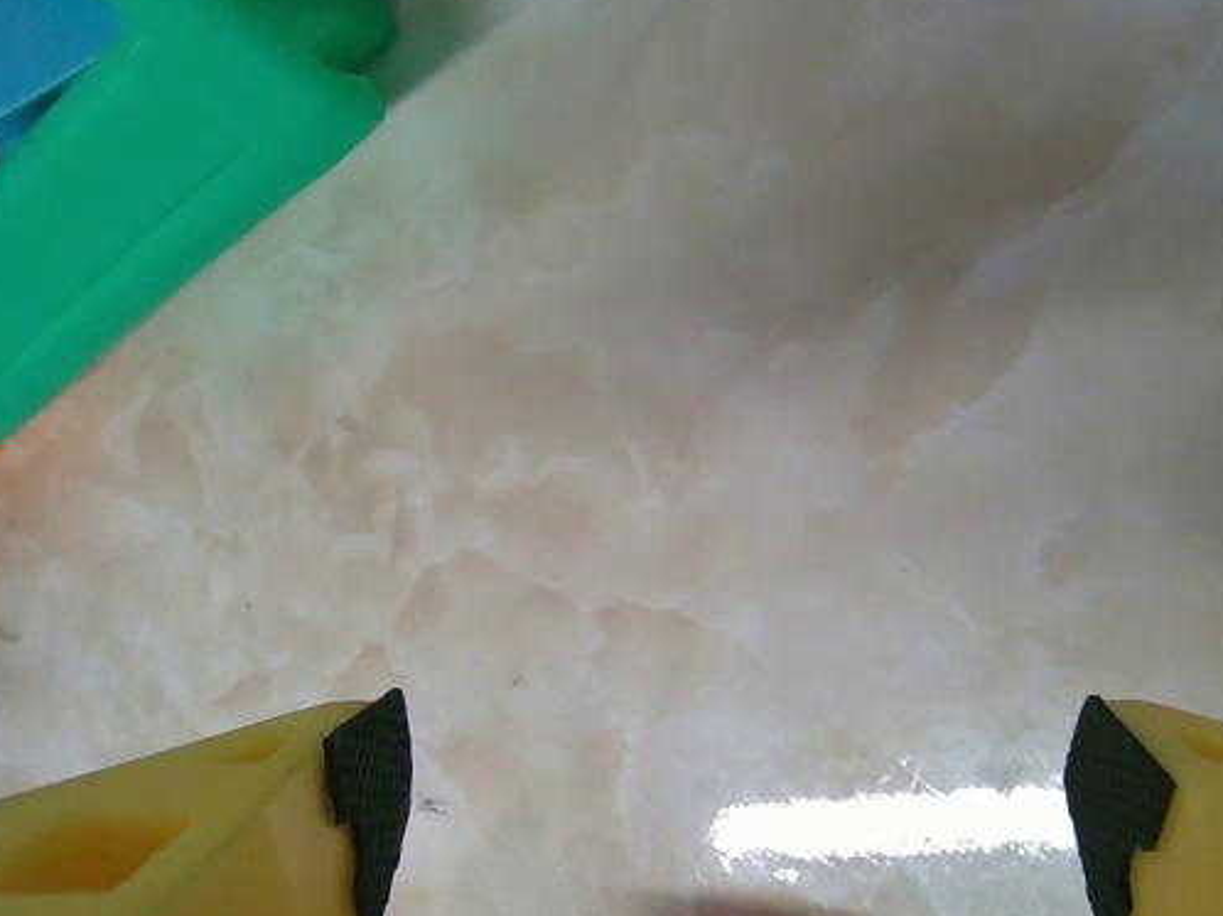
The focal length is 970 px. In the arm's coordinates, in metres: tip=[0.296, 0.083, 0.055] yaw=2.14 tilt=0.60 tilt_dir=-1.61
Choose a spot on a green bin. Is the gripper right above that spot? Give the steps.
Green bin: at (192, 131)
Spot straight below the gripper: (896, 605)
Error right in the image ≈ -0.086 m
Error up in the image ≈ 0.064 m
Image right, in the arm's axes = (cos(yaw), sin(yaw)) = (cos(2.14), sin(2.14)) = (-0.539, 0.842)
Image up, in the arm's axes = (-sin(yaw), cos(yaw)) = (-0.842, -0.539)
Move = error right * image right + error up * image up = -0.086 * (-0.539, 0.842) + 0.064 * (-0.842, -0.539) = (-0.008, -0.107) m
Target = tip + move = (0.296, 0.083) + (-0.008, -0.107) = (0.288, -0.024) m
Distance to move = sqrt((-0.008)^2 + (-0.107)^2) = 0.107 m
Lined up (within 0.02 m)? 0.107 >= 0.02, so no
